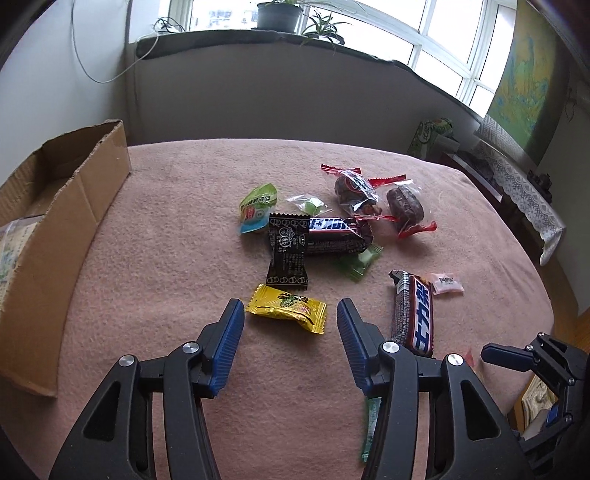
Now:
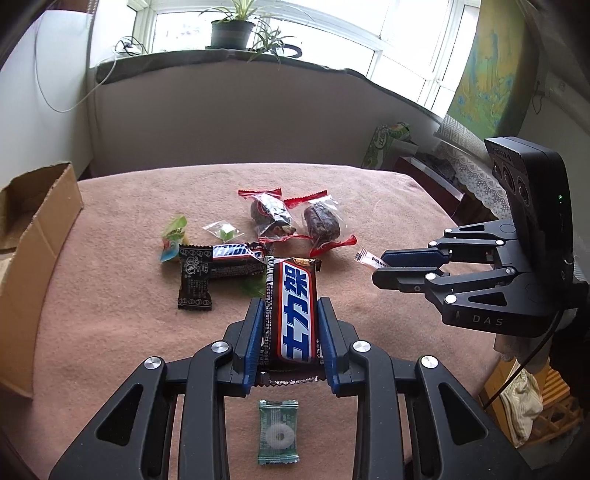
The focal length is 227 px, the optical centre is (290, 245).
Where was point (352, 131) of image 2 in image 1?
[397, 123]
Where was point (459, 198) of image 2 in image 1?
[499, 199]
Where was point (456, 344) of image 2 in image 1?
[514, 336]
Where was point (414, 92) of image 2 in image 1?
[452, 89]
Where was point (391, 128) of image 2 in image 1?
[435, 123]
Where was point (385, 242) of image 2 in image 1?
[453, 232]
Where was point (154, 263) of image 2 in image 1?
[231, 234]
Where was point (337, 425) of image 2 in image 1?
hidden
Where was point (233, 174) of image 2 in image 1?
[304, 150]
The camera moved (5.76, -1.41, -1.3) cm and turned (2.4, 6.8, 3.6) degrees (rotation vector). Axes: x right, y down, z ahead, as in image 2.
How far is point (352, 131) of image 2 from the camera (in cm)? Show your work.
Match in image 1: (397, 123)
Lens distortion: too large to triangulate
Estimated depth ≈ 83.1 cm
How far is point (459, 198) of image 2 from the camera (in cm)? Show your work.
Match in image 1: (499, 199)
Lens distortion: too large to triangulate
Estimated depth ≈ 67.4 cm
